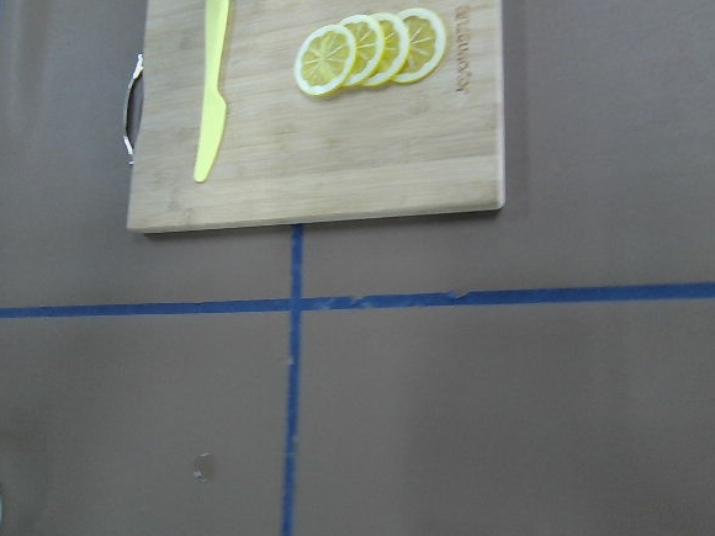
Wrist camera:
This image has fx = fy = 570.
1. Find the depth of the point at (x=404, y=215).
The camera sees the point at (x=404, y=215) at a depth of 0.431 meters.
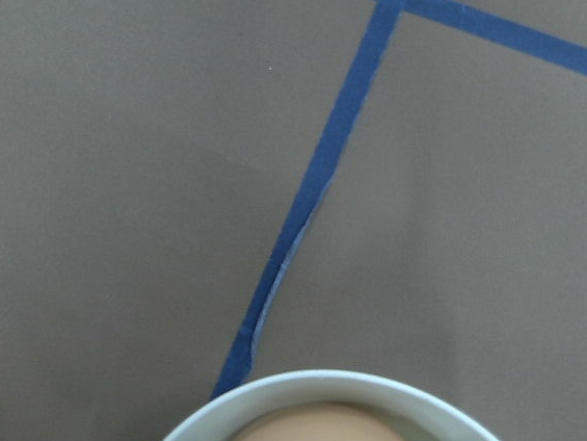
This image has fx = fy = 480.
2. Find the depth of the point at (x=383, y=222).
The camera sees the point at (x=383, y=222) at a depth of 0.176 meters.
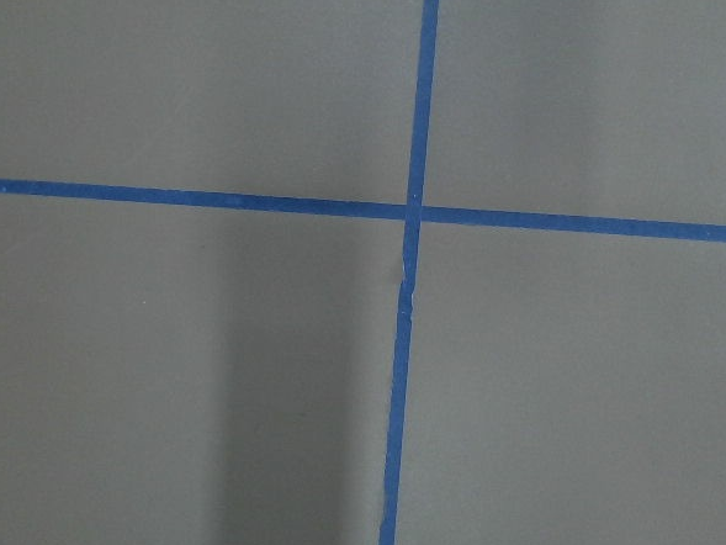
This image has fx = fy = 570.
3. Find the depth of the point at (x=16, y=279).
The camera sees the point at (x=16, y=279) at a depth of 0.406 meters.
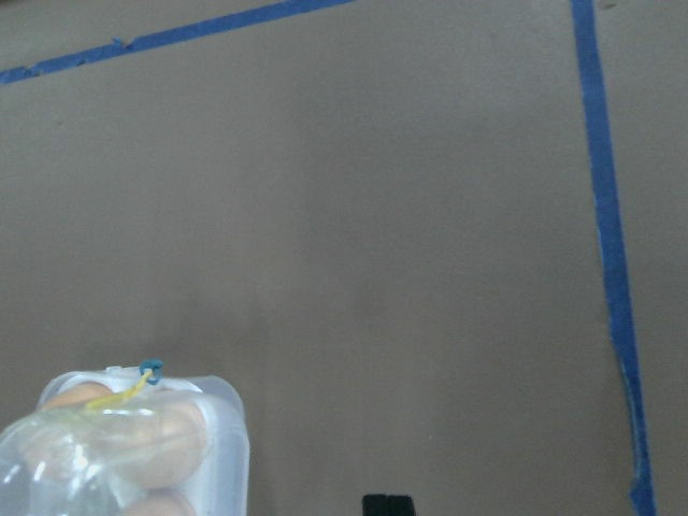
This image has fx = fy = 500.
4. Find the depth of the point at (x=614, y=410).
The camera sees the point at (x=614, y=410) at a depth of 0.219 meters.
